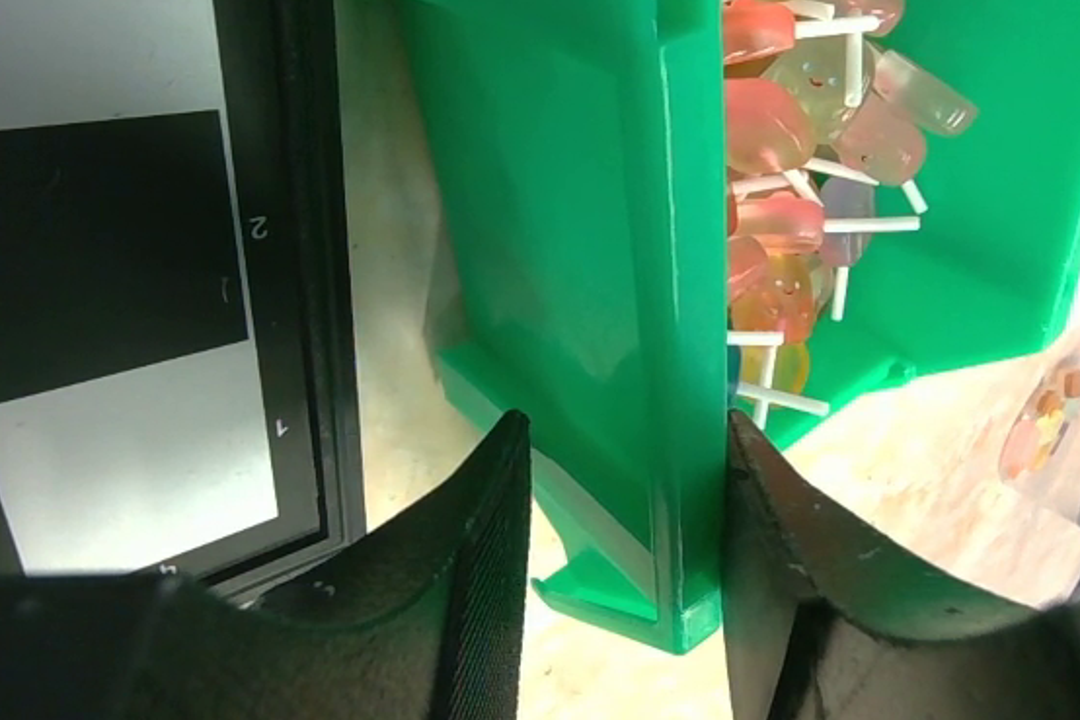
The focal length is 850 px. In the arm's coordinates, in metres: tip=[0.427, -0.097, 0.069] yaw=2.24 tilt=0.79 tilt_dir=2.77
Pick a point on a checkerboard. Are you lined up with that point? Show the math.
Checkerboard: pixel (47, 424)
Spot straight below the gripper: (490, 336)
Offset right in the image ~ -0.078 m
Offset up in the image ~ 0.022 m (as if seen from straight overhead; perspective puts the point's pixel below the landing spot)
Image right, in the arm's axes = (cos(yaw), sin(yaw)) = (cos(2.24), sin(2.24)) = (-0.620, 0.784)
Image up, in the arm's axes = (-sin(yaw), cos(yaw)) = (-0.784, -0.620)
Move = offset right * image right + offset up * image up = -0.078 * (-0.620, 0.784) + 0.022 * (-0.784, -0.620) = (0.031, -0.075) m
New position = tip + move = (0.427, -0.097) + (0.031, -0.075) = (0.458, -0.172) m
Distance to move = sqrt(0.031**2 + (-0.075)**2) = 0.081 m
Lined up (within 0.02 m)? 0.081 >= 0.02, so no
